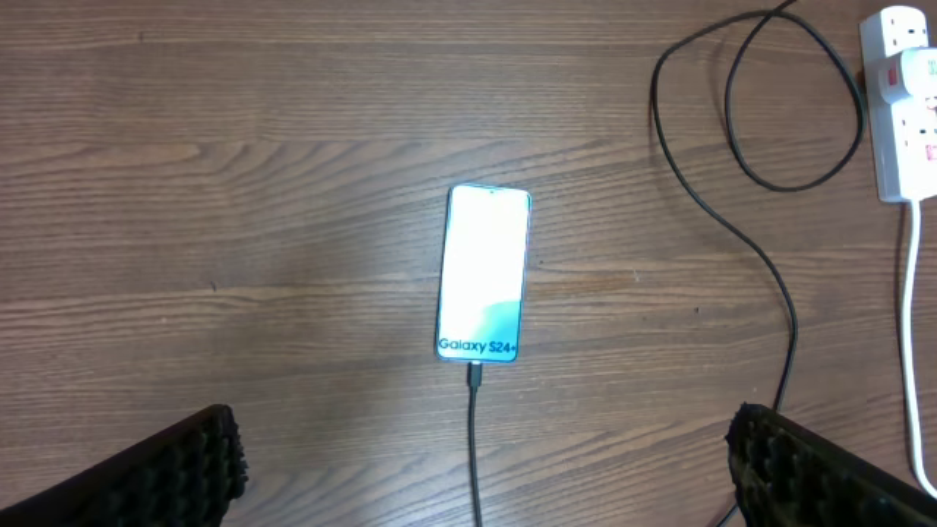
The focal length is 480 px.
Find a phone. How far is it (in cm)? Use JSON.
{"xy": [489, 210], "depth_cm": 43.6}
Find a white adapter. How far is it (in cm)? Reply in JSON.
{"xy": [899, 59], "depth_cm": 47.8}
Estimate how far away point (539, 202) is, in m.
0.452
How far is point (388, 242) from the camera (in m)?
0.426
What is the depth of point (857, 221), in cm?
52.0
